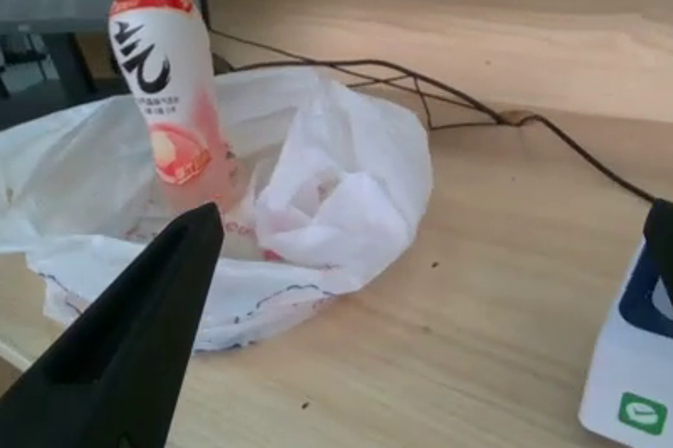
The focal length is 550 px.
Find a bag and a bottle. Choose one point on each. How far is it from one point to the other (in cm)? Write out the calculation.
Bag: pixel (47, 192), depth: about 44.8 cm
Bottle: pixel (158, 37), depth: about 39.2 cm
Offset in the image plane: about 15.8 cm
Depth offset = 44.8 - 39.2 = 5.6 cm
Total distance = sqrt(offset in the image plane^2 + depth offset^2) = sqrt(15.8^2 + 5.6^2) = 16.8 cm
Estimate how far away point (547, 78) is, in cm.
61.1
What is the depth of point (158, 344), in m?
0.089
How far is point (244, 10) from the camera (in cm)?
77.9
